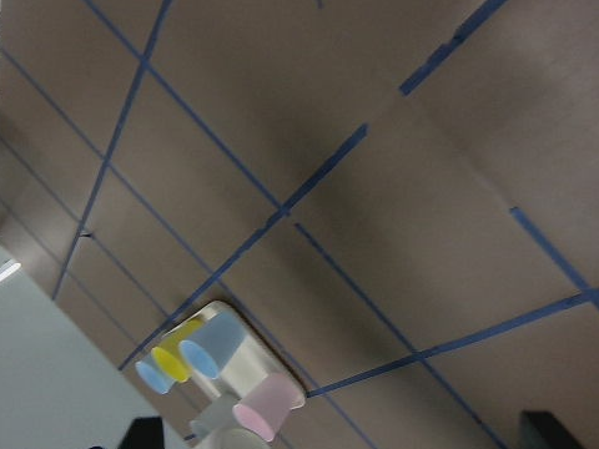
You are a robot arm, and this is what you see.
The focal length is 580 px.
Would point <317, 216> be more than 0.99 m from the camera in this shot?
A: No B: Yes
A
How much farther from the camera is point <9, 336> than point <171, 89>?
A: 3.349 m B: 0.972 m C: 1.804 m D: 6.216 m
C
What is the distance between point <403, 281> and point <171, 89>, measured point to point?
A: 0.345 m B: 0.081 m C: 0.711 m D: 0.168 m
A
